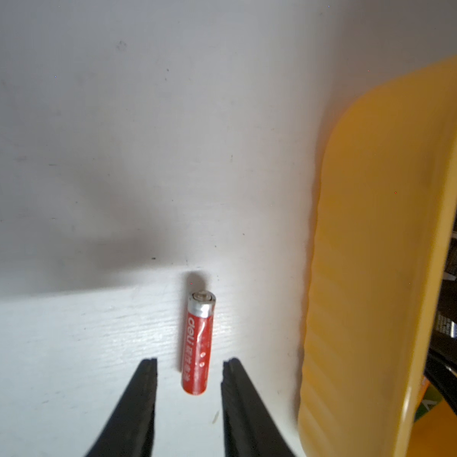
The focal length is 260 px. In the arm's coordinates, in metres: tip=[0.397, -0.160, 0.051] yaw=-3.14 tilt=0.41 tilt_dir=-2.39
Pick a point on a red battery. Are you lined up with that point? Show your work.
Red battery: at (201, 302)
Going straight down, the gripper lands at: (170, 317)
Error right in the image ≈ 0.013 m
Error up in the image ≈ 0.012 m
Image right, in the arm's axes = (cos(yaw), sin(yaw)) = (cos(-3.14), sin(-3.14)) = (-1.000, -0.002)
Image up, in the arm's axes = (-sin(yaw), cos(yaw)) = (0.002, -1.000)
Move = error right × image right + error up × image up = 0.013 × (-1.000, -0.002) + 0.012 × (0.002, -1.000) = (-0.013, -0.012) m
New position = tip + move = (0.397, -0.160) + (-0.013, -0.012) = (0.384, -0.172) m
Length of the move = √((-0.013)² + (-0.012)²) = 0.018 m
Lined up (within 0.02 m)? 0.018 < 0.02, so yes
